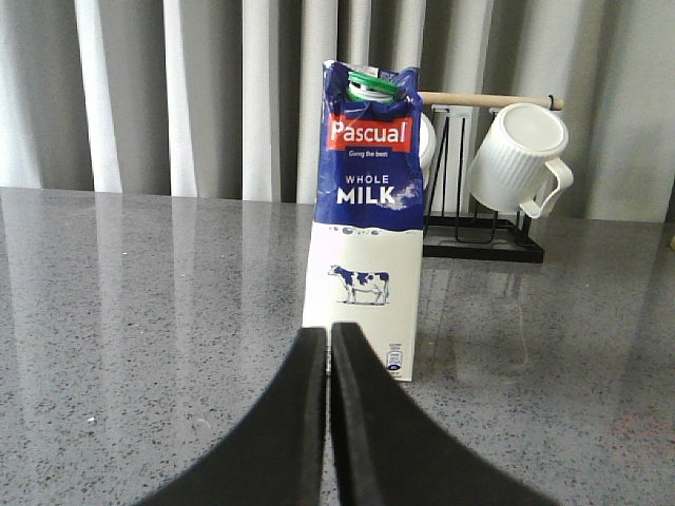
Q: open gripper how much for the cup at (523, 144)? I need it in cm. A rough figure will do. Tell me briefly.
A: The cup at (523, 144) is roughly 10 centimeters across.
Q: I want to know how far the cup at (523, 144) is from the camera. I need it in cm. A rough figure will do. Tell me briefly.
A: In camera coordinates, the cup at (523, 144) has a depth of 52 centimeters.
